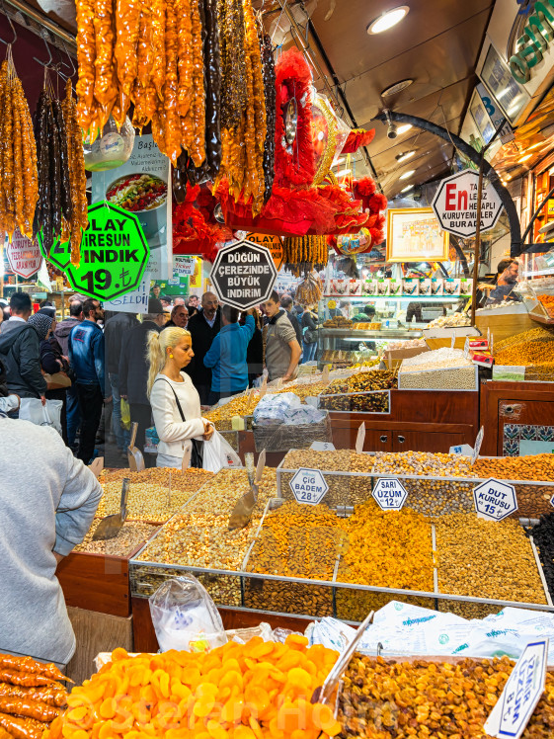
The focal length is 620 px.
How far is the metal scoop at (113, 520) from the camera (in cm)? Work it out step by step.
Edges: (128, 478), (94, 540)
Physical size: about 33.6 cm
Apparent size = sqrt((128 - 94)^2 + (540 - 478)^2) = 71 px
Distance from the camera = focal length * physical size / apparent size = 620 * 33.6 / 71 = 293.4 cm
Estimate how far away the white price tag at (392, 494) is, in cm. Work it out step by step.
Edges: (371, 494), (407, 494)
Physical size: about 16.4 cm
Apparent size = 407 - 371 = 36 px
Distance from the camera = focal length * physical size / apparent size = 620 * 16.4 / 36 = 282.4 cm
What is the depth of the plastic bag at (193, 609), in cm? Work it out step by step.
Edges: (150, 616), (220, 616)
Physical size: about 22.8 cm
Apparent size = 220 - 150 = 70 px
Distance from the camera = focal length * physical size / apparent size = 620 * 22.8 / 70 = 201.9 cm
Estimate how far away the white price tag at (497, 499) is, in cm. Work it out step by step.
Edges: (473, 499), (516, 499)
Physical size: about 18.8 cm
Apparent size = 516 - 473 = 43 px
Distance from the camera = focal length * physical size / apparent size = 620 * 18.8 / 43 = 271.1 cm
